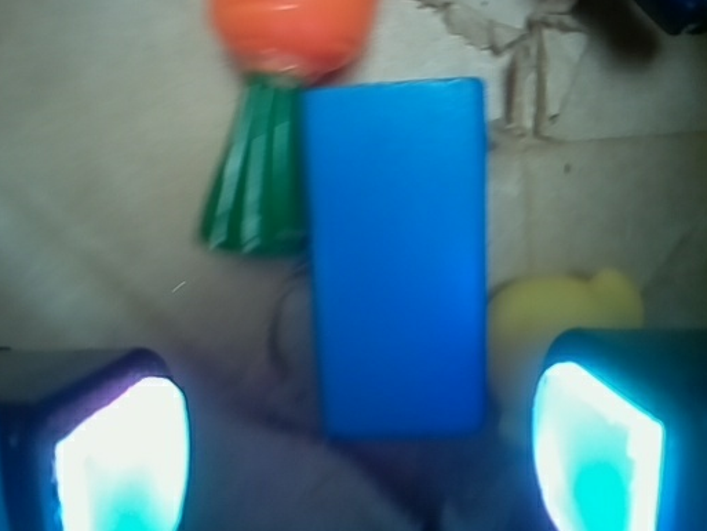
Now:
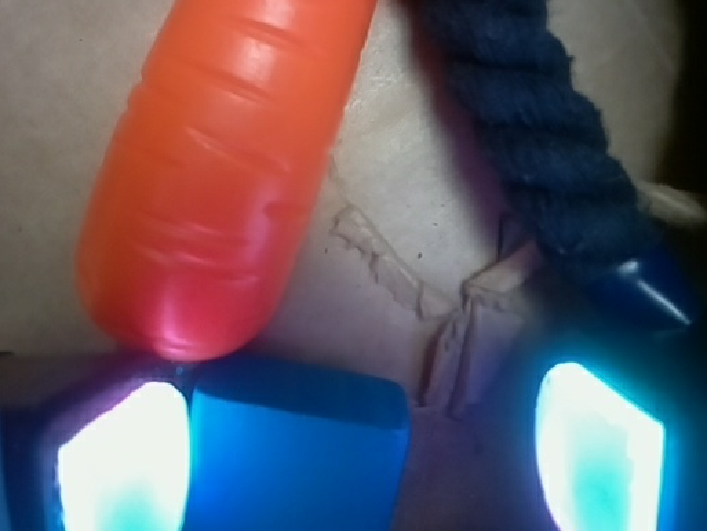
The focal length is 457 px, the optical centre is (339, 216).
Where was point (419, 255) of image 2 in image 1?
[484, 3]
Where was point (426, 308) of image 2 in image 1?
[499, 39]
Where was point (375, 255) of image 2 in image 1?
[446, 5]
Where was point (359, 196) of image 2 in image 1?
out of view
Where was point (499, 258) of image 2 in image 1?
out of view
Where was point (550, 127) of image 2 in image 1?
out of view
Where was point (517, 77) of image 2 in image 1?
out of view
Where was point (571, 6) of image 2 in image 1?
out of view
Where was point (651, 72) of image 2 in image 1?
out of view
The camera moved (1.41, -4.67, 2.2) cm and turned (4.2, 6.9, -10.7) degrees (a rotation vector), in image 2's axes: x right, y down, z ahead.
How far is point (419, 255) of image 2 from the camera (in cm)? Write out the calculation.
Match in image 1: (484, 3)
Lens distortion: small
Without the rotation = (484, 3) rotated by (-4.2, -6.9, 10.7) degrees = (454, 72)
Disparity in y = 72 − 255 = -183 px
Pixels from centre = 72 − 216 = -144 px
Depth = (focal length × move down − pixels from centre × move ahead) ÷ disparity = (457 × (-4.67) − (-144) × 2.2) ÷ (-183) = (-2134.19 − (-316.8)) ÷ (-183) = -1817.39 ÷ (-183) = 9.9 cm
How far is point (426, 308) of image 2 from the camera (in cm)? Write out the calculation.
Match in image 1: (499, 39)
Lens distortion: small
Without the rotation = (499, 39) rotated by (-4.2, -6.9, 10.7) degrees = (462, 108)
Disparity in y = 108 − 308 = -200 px
Pixels from centre = 108 − 216 = -108 px
Depth = (focal length × move down − pixels from centre × move ahead) ÷ disparity = (457 × (-4.67) − (-108) × 2.2) ÷ (-200) = (-2134.19 − (-237.6)) ÷ (-200) = -1896.59 ÷ (-200) = 9.5 cm
